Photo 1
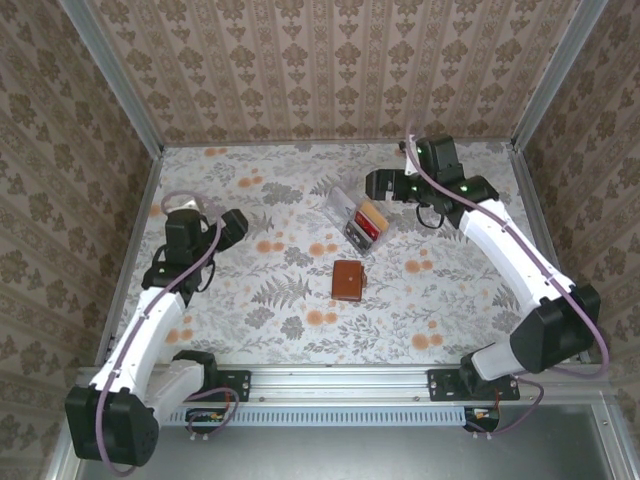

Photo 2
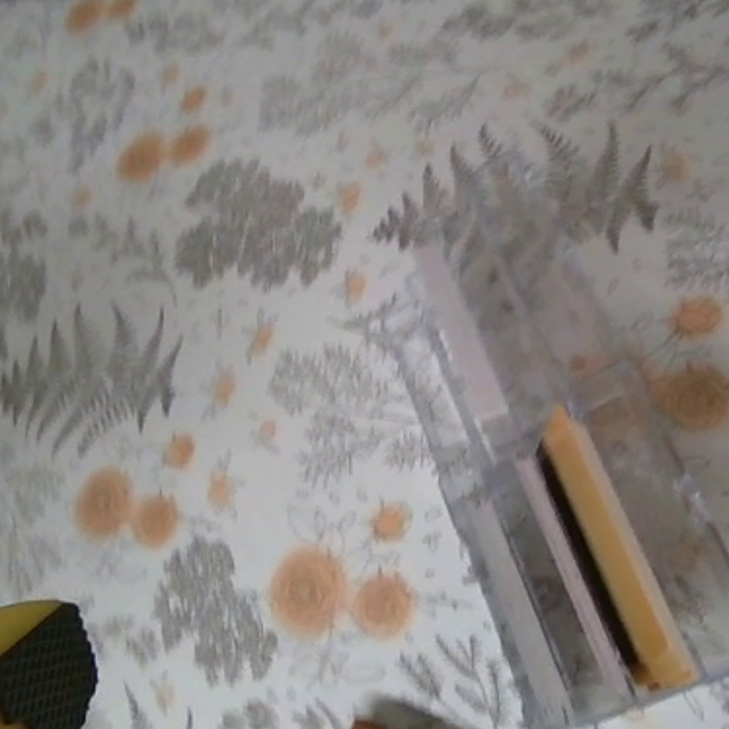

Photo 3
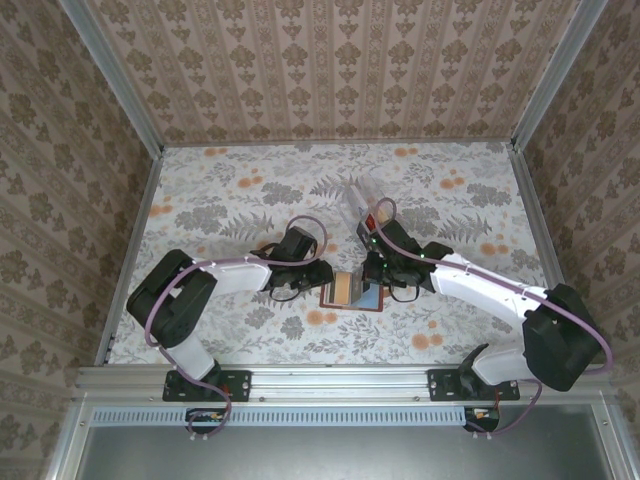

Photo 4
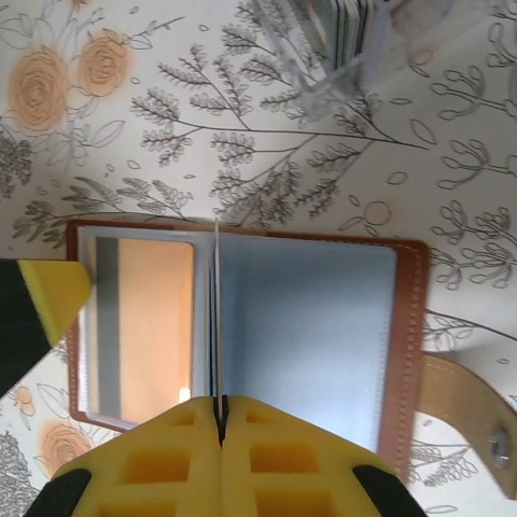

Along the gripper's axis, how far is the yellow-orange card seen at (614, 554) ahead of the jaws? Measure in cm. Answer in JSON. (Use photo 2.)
{"result_cm": 12.3}
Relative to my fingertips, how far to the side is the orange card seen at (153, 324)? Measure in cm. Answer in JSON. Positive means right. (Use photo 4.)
{"right_cm": -2.7}
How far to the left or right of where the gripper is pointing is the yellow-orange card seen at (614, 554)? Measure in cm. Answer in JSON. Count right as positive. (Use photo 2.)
{"right_cm": 5.2}
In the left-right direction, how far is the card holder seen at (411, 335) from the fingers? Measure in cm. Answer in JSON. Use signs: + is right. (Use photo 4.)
{"right_cm": 6.9}
